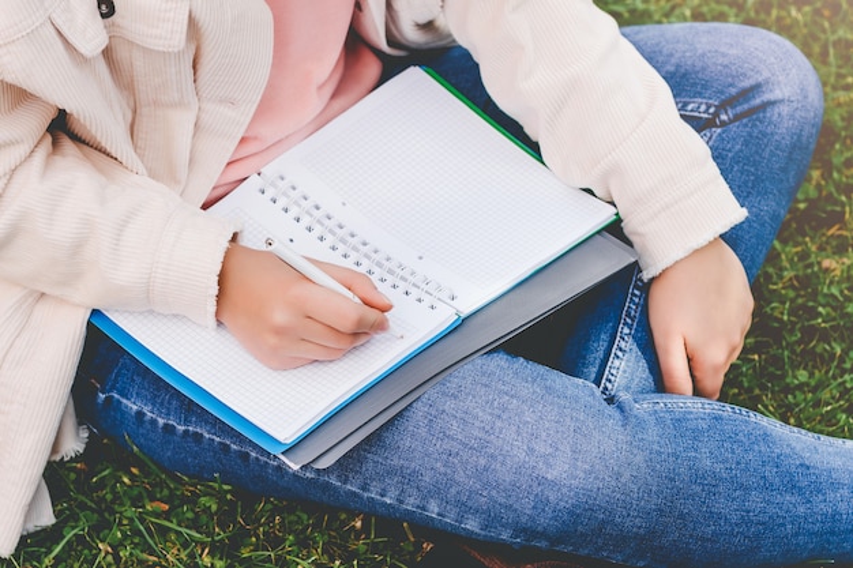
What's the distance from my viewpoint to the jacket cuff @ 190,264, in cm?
102.0 cm.
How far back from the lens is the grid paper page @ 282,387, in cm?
103.5 cm.
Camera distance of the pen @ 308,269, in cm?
101.9 cm.
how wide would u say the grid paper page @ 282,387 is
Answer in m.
0.170 m.
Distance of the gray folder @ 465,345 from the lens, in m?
1.057 m.
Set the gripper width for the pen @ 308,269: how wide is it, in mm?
10 mm.
